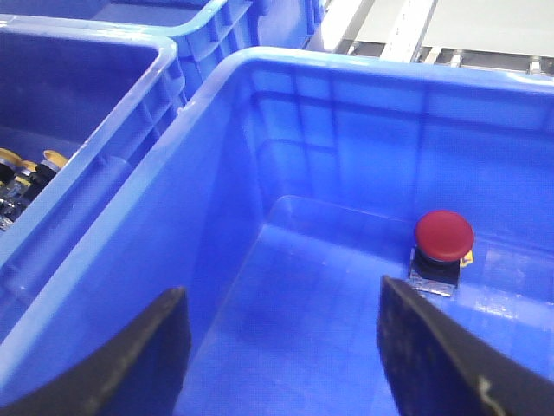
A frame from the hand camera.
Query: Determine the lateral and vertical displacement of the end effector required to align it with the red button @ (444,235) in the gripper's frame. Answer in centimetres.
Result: Right 10.8 cm and down 4.9 cm.
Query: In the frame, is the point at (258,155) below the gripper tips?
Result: No.
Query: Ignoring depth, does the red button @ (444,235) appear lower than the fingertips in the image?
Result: No.
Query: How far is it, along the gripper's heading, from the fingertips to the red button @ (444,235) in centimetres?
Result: ~15.2 cm.
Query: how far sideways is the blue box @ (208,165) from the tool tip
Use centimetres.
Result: Left 4.7 cm.
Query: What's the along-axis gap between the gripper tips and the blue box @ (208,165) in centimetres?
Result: ~17.6 cm.
